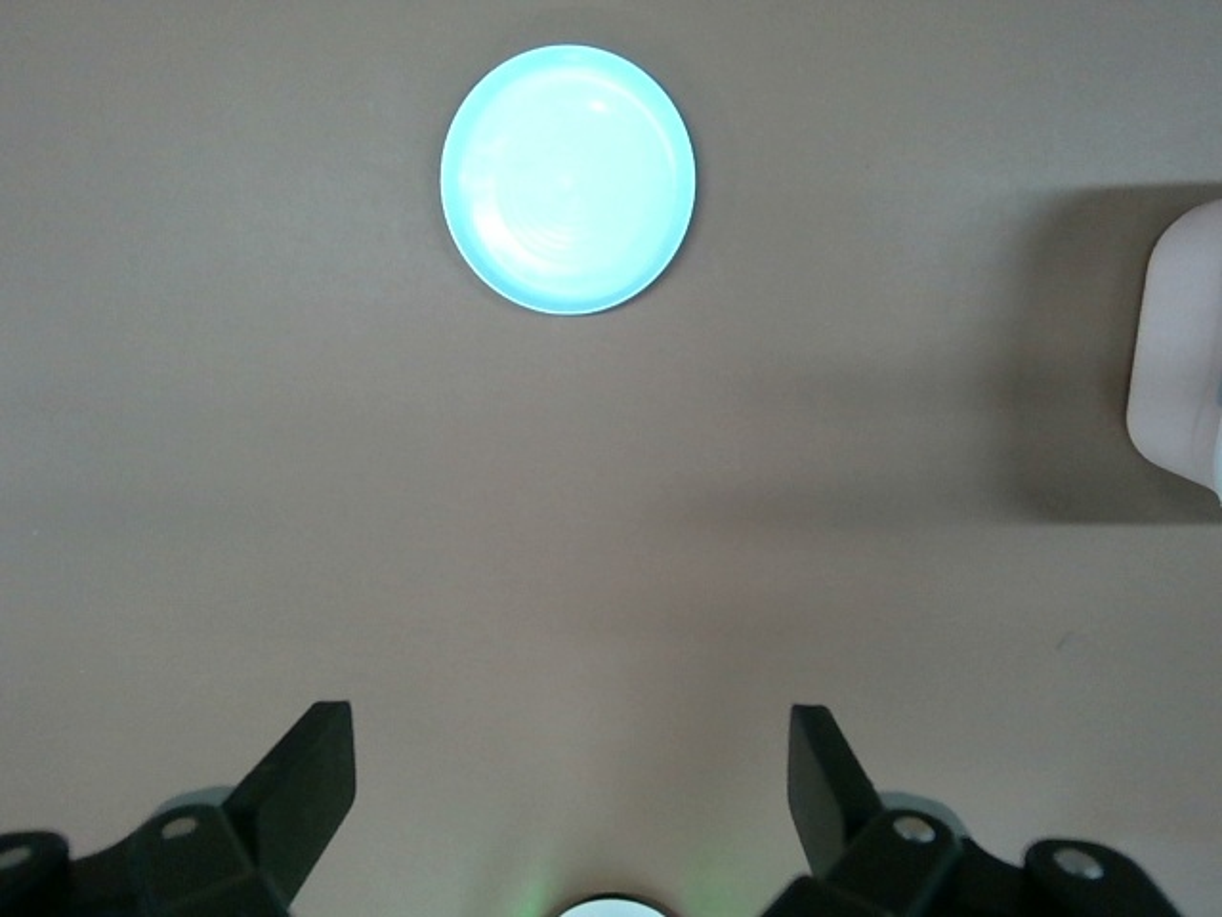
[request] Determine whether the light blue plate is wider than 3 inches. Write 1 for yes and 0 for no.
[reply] 1
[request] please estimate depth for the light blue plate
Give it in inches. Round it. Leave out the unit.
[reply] 21
